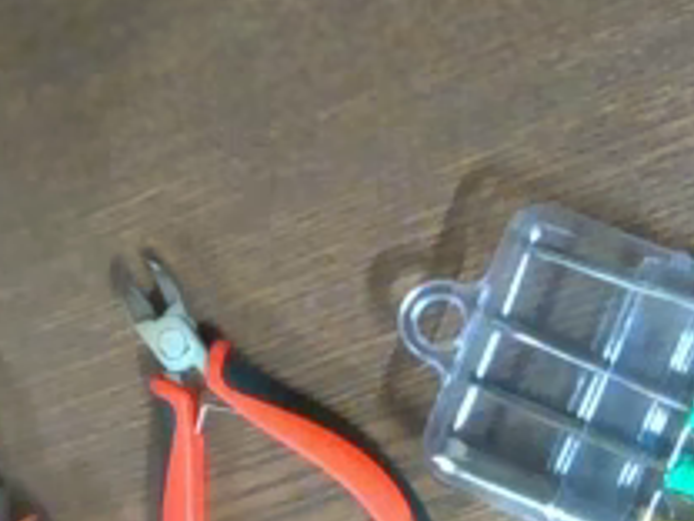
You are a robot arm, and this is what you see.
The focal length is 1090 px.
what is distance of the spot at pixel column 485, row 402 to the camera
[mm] The spot at pixel column 485, row 402 sits 273 mm from the camera.
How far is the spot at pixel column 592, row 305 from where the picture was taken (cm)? From where the picture was taken, the spot at pixel column 592, row 305 is about 26.9 cm away.
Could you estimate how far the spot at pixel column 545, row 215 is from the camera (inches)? From where the picture was taken, the spot at pixel column 545, row 215 is about 10.7 in away.
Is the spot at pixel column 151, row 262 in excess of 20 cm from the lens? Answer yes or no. yes
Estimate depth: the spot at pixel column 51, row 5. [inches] From the lens, the spot at pixel column 51, row 5 is about 11.5 in away.
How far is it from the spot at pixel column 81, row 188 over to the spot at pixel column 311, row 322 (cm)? Measured point to point, the spot at pixel column 81, row 188 and the spot at pixel column 311, row 322 are 7.3 cm apart.
